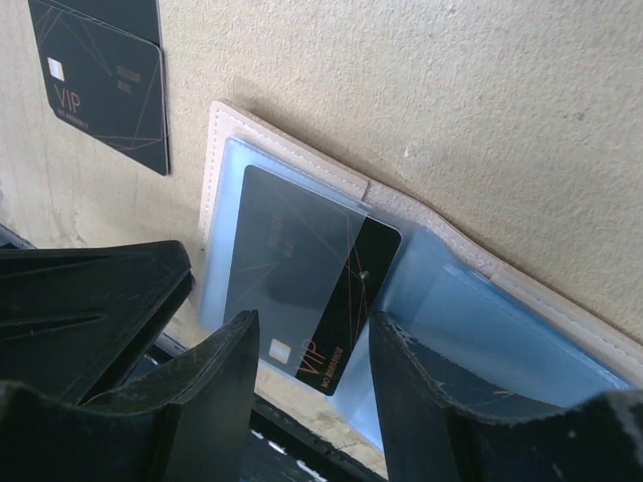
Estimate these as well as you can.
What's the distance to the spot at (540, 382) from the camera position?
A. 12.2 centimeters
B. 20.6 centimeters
A. 12.2 centimeters
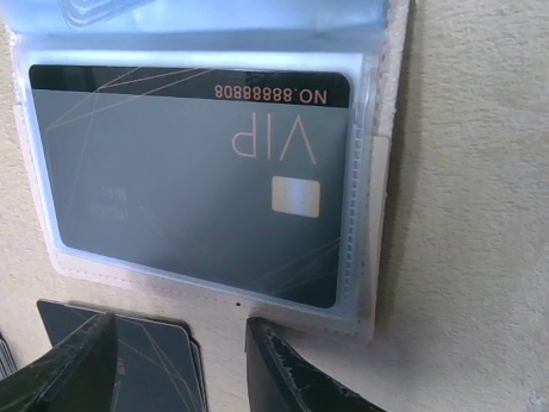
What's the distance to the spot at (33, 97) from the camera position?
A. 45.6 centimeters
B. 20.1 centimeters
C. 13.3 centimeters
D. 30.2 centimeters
C. 13.3 centimeters
